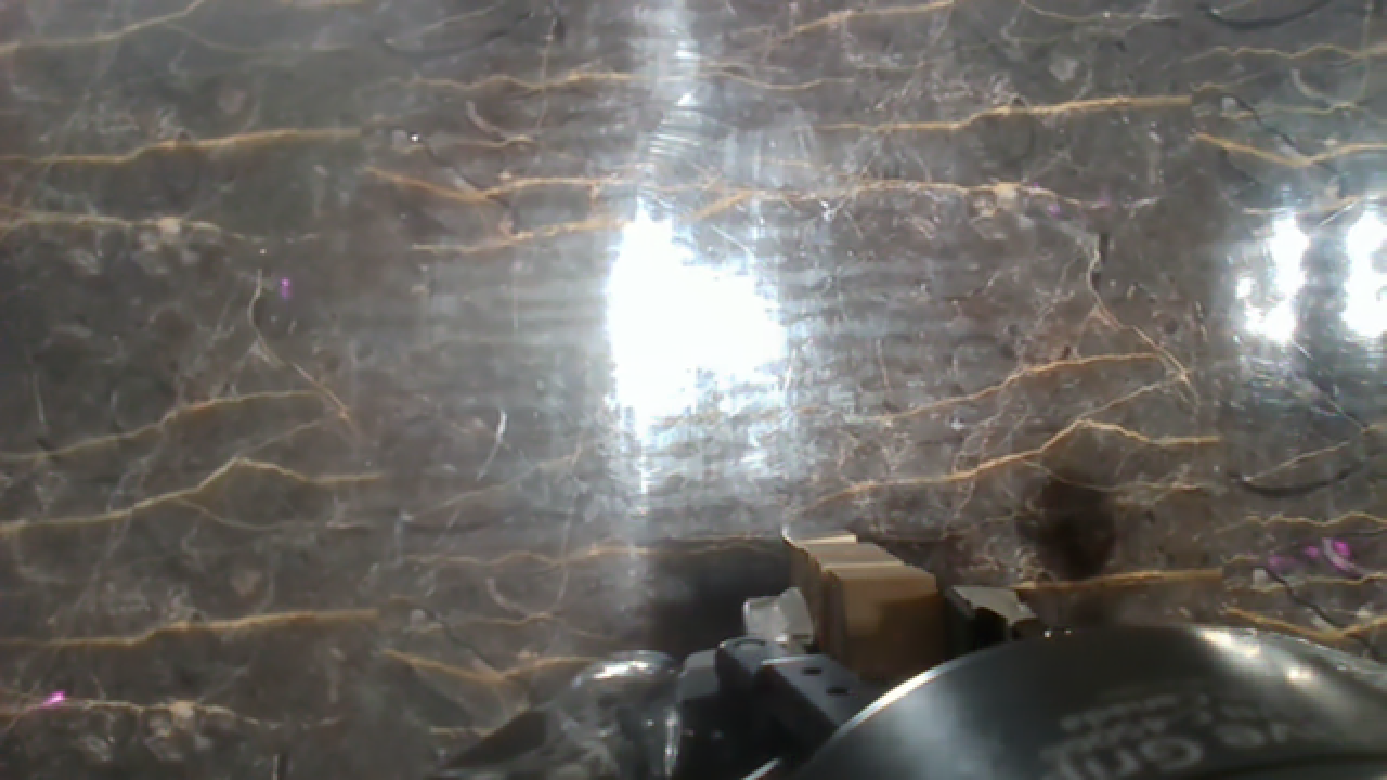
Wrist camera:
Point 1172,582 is 0 mm above the table.
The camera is 302 mm above the table.
